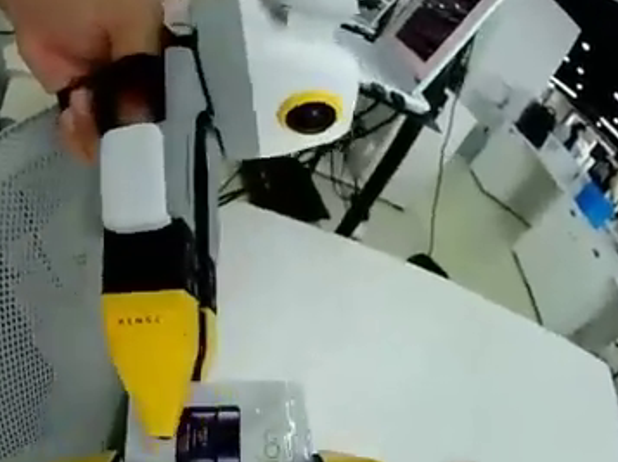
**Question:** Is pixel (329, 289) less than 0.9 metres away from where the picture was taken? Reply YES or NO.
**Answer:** YES.

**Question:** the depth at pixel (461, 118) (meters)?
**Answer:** 1.798

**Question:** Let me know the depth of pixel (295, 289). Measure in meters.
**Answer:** 0.370

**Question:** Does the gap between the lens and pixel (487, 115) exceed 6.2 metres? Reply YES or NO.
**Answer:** NO.

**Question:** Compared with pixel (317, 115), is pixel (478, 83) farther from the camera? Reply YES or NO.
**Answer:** YES.

